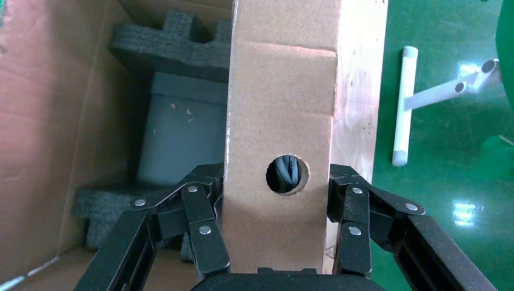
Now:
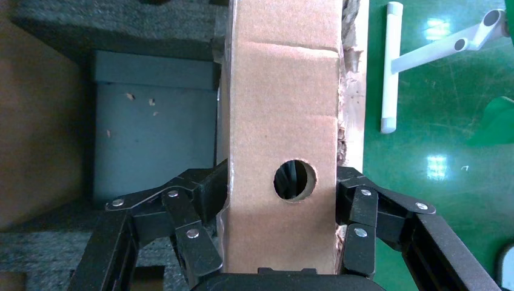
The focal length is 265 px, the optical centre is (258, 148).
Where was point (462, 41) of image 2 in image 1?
[461, 84]
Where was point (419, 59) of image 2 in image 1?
[429, 99]
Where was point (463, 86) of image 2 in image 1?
[479, 127]
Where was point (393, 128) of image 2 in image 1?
[405, 162]
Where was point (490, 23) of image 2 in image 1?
[486, 70]
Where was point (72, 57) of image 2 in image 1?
[137, 74]
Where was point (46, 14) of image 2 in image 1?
[131, 46]
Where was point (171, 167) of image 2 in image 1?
[197, 162]
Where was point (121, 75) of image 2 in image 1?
[170, 90]
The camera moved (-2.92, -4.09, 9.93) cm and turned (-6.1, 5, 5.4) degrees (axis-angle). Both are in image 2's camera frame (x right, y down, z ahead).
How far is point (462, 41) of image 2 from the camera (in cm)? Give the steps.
Same point in image 1: (461, 84)
Lens distortion: small
Without the rotation = (461, 84) rotated by (6.1, -5, -5.4) degrees = (425, 41)
Parallax in x = 425 - 462 = -37 px
Pixels from centre = 425 - 258 = 167 px
Depth = (focal length · move right - pixels from centre · move ahead) / parallax = (265 · (-2.92) - 167 · 9.93) / (-37) = (-773.8 - 1658.31) / (-37) = -2432.11 / (-37) = 65.7 cm
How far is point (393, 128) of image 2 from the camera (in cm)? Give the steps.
Same point in image 1: (405, 162)
Lens distortion: small
Without the rotation = (405, 162) rotated by (6.1, -5, -5.4) degrees = (376, 121)
Parallax in x = 376 - 393 = -17 px
Pixels from centre = 376 - 258 = 118 px
Depth = (focal length · move right - pixels from centre · move ahead) / parallax = (265 · (-2.92) - 118 · 9.93) / (-17) = (-773.8 - 1171.74) / (-17) = -1945.54 / (-17) = 114.4 cm
